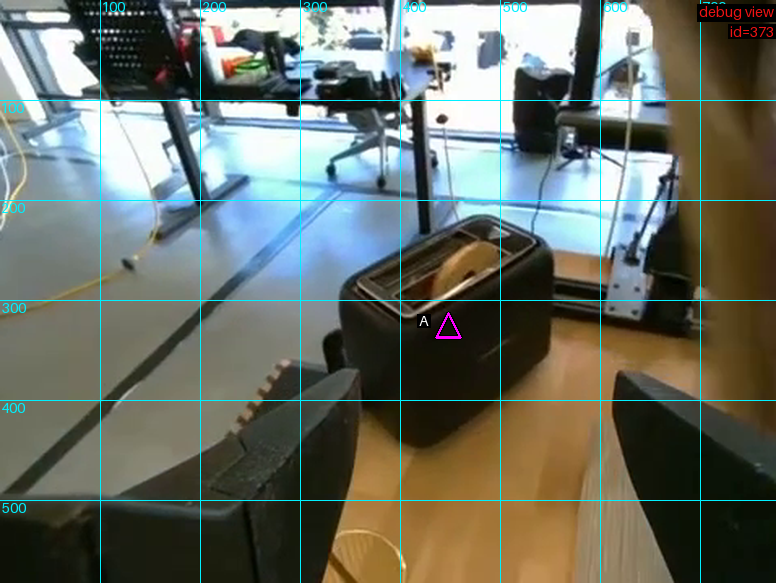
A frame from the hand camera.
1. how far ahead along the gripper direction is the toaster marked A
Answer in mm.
375
